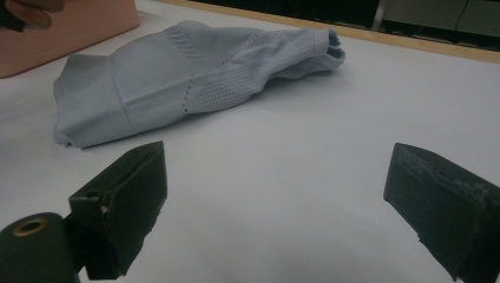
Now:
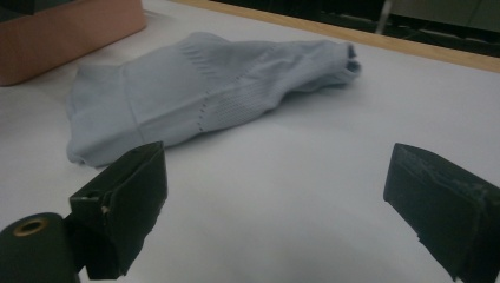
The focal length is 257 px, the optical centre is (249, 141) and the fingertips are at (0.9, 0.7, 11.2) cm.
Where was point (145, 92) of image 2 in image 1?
[131, 74]
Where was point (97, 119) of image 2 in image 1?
[83, 100]
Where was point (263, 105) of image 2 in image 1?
[248, 89]
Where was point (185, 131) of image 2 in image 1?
[170, 112]
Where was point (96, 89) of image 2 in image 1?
[84, 73]
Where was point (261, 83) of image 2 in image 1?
[245, 67]
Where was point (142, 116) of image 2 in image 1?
[127, 96]
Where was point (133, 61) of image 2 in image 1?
[121, 47]
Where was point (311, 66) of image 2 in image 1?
[294, 50]
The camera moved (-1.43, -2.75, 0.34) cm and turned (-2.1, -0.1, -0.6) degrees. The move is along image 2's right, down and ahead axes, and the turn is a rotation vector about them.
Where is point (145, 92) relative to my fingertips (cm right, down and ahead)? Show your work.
Same point in image 1: (131, 74)
Lens distortion: small
Without the rotation = (131, 74) rotated by (2.1, 0.1, 0.6) degrees = (131, 63)
Parallax in y = 63 − 92 = -29 px
Pixels from centre = 63 − 141 = -78 px
Depth = (focal length × move down − pixels from centre × move ahead) / parallax = (257 × (-2.75) − (-78) × 0.34) / (-29) = (-706.75 − (-26.52)) / (-29) = -680.23 / (-29) = 23.5 cm
Right of the camera = (x − centre x) × depth / focal length = (145 − 249) × 23.5 / 257 = -9.5 cm
Down from the camera = (y − centre y) × depth / focal length = (92 − 141) × 23.5 / 257 = -4.5 cm
From the fingertips = (right, down, depth) − fingertips = (-9.5, -4.5, 23.5) − (0.9, 0.7, 11.2) = (-10.4, -5.2, 12.3) cm
Would closing now pinch that exact spot? no
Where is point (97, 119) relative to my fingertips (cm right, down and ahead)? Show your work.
Same point in image 1: (83, 100)
Lens distortion: small
Without the rotation = (83, 100) rotated by (2.1, 0.1, 0.6) degrees = (83, 89)
Parallax in y = 89 − 119 = -30 px
Pixels from centre = 89 − 141 = -52 px
Depth = (focal length × move down − pixels from centre × move ahead) / parallax = (257 × (-2.75) − (-52) × 0.34) / (-30) = (-706.75 − (-17.68)) / (-30) = -689.07 / (-30) = 23.0 cm
Right of the camera = (x − centre x) × depth / focal length = (97 − 249) × 23.0 / 257 = -13.6 cm
Down from the camera = (y − centre y) × depth / focal length = (119 − 141) × 23.0 / 257 = -2.0 cm
From the fingertips = (right, down, depth) − fingertips = (-13.6, -2.0, 23.0) − (0.9, 0.7, 11.2) = (-14.5, -2.7, 11.8) cm
Would closing now pinch that exact spot? no
